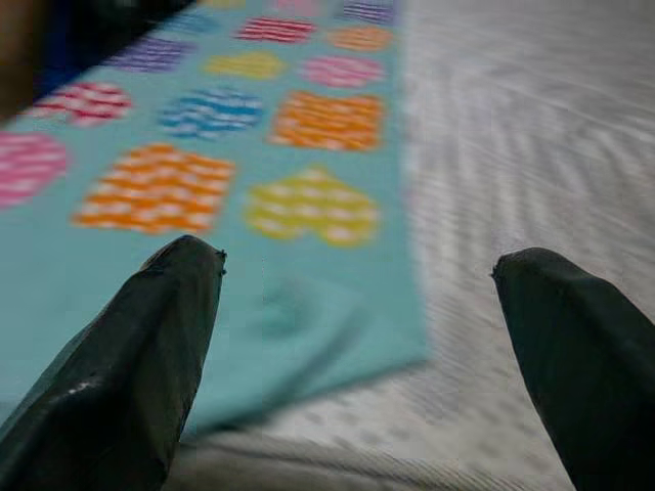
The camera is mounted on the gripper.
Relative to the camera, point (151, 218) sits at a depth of 0.371 metres.
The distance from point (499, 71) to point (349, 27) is 0.301 metres.
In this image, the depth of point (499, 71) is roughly 0.664 metres.
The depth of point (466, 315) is 0.309 metres.
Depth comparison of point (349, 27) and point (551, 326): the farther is point (349, 27).
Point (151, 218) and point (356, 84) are 0.368 metres apart.
